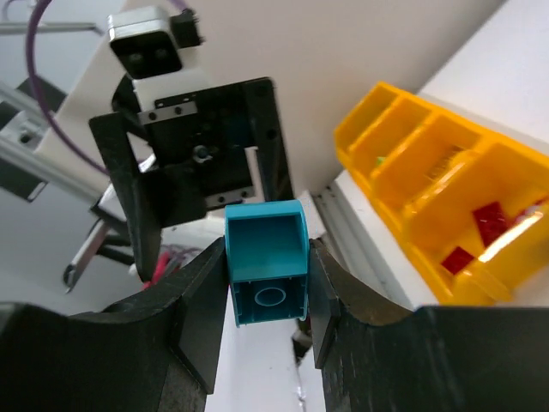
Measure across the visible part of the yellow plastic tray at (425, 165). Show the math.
Real size: about 18.8 cm
Edge pixels: (390, 230), (514, 140)
Apparent size = sqrt((514 - 390)^2 + (230 - 140)^2) = 153 px
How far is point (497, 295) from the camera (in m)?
0.33
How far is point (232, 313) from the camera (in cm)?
80.8
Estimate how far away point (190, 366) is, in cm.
8.1
